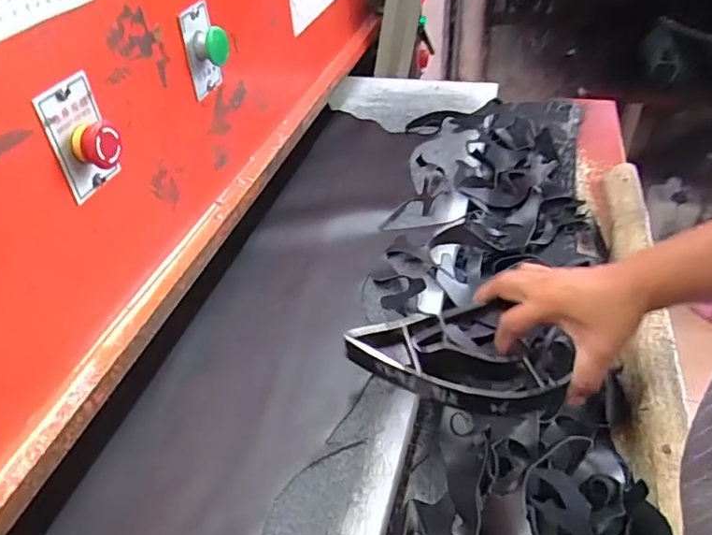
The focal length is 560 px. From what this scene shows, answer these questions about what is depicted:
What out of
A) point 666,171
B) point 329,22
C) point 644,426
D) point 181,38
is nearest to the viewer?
point 644,426

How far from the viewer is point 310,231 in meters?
0.733

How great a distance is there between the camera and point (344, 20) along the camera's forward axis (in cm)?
109.6

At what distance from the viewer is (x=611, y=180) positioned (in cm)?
80.2

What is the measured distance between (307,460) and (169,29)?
1.391ft

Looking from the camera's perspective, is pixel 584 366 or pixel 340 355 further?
pixel 340 355

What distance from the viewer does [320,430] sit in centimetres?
50.4

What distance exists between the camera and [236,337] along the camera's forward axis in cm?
58.3

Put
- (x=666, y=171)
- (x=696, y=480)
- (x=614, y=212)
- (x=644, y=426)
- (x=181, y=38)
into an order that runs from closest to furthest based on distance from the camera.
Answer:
(x=696, y=480) < (x=644, y=426) < (x=181, y=38) < (x=614, y=212) < (x=666, y=171)

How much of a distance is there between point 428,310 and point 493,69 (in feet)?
6.499

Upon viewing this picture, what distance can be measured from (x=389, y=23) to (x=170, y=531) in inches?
45.10

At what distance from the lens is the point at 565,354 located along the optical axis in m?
0.589

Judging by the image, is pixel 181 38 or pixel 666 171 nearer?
pixel 181 38

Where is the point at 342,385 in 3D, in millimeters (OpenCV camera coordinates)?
(-13, 115, 541)

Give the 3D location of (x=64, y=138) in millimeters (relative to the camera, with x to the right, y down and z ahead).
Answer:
(-225, -99, 427)

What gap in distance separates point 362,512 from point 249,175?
448 millimetres

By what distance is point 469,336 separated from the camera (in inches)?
24.31

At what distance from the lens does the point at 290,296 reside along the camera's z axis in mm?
639

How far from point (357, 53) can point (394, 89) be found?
0.108m

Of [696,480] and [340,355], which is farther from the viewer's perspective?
[340,355]

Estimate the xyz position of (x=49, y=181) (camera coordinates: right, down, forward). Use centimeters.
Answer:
(-23.4, -6.5, 42.4)

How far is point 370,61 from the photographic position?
54.17 inches

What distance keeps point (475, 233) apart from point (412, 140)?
0.283 m
